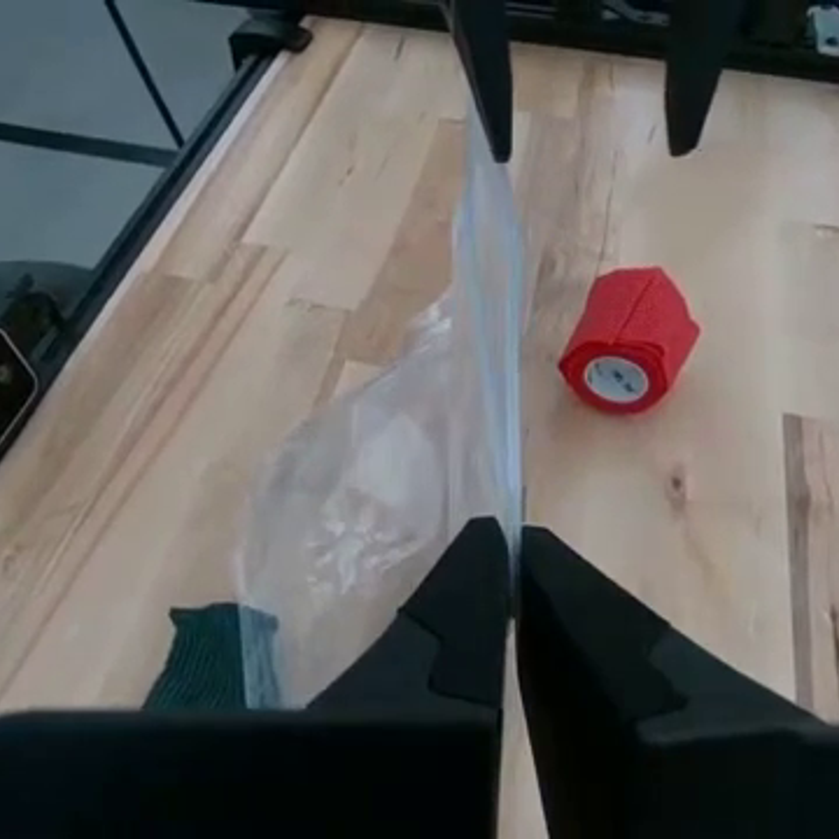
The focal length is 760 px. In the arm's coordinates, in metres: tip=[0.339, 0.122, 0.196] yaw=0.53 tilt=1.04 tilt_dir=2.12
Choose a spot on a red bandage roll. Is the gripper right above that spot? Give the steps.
Red bandage roll: pixel (632, 341)
Where the gripper would land: (485, 834)
Offset right in the picture ≈ 0.069 m
Offset up in the picture ≈ 0.185 m
Picture right, in the arm's axes = (cos(yaw), sin(yaw)) = (cos(0.53), sin(0.53)) = (0.863, 0.506)
Picture up, in the arm's axes = (-sin(yaw), cos(yaw)) = (-0.506, 0.863)
Move = offset right × picture right + offset up × picture up = 0.069 × (0.863, 0.506) + 0.185 × (-0.506, 0.863) = (-0.034, 0.195) m
Target = tip + move = (0.339, 0.122) + (-0.034, 0.195) = (0.305, 0.317) m
Length of the move = √((-0.034)² + 0.195²) = 0.198 m
Lined up (within 0.02 m)? 0.198 ≥ 0.02, so no
